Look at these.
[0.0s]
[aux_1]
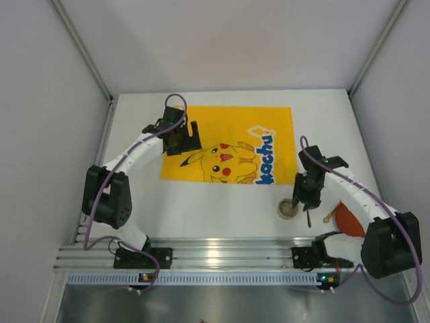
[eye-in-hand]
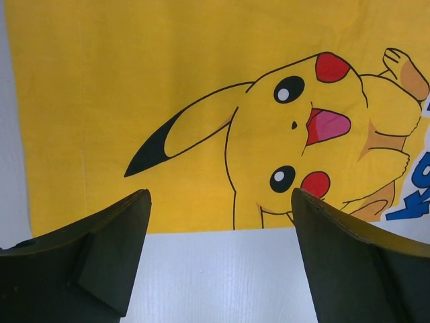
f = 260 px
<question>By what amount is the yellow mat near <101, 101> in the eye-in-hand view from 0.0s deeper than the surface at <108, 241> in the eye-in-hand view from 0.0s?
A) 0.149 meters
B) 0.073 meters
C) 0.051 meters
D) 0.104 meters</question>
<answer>D</answer>
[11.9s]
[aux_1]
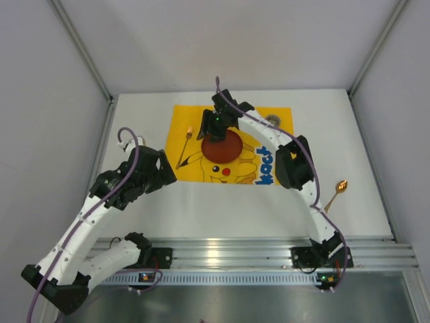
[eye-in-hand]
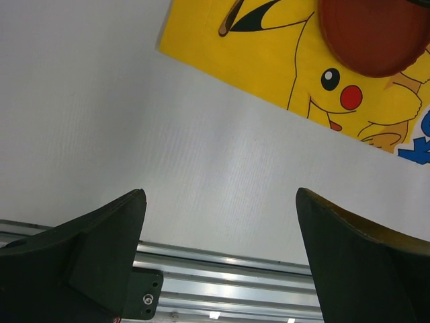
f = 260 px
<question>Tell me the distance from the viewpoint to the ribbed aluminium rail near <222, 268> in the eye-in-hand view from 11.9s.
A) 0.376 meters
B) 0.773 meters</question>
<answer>A</answer>
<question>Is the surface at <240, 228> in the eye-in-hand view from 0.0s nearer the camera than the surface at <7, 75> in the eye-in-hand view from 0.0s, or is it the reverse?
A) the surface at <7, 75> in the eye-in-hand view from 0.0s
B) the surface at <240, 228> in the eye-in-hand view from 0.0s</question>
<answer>A</answer>
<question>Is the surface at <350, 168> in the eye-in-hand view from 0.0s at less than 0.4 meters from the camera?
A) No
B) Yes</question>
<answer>B</answer>
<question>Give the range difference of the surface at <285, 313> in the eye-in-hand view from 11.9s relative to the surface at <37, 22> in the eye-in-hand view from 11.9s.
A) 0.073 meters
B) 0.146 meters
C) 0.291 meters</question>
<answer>B</answer>
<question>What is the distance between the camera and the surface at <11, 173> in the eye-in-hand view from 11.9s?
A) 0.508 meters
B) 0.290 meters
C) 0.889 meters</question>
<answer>B</answer>
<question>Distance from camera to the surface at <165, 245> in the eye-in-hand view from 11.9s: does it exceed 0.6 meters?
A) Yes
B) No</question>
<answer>B</answer>
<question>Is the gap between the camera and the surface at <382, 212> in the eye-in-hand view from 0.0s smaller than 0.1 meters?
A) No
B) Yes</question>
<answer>A</answer>
